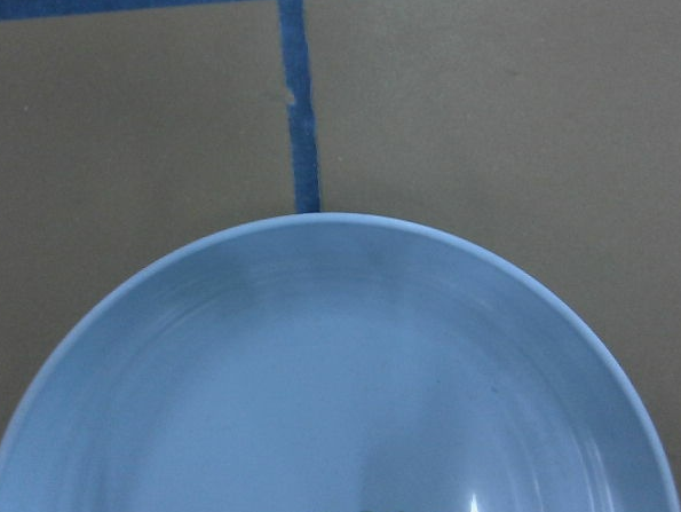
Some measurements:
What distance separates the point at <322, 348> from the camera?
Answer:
17.6 cm
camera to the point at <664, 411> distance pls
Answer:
18.0 cm
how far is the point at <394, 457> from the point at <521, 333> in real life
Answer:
5.7 cm
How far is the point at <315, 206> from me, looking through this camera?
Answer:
18.4 cm
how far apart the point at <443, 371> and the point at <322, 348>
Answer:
4.1 cm
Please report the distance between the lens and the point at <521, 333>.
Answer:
17.0 cm
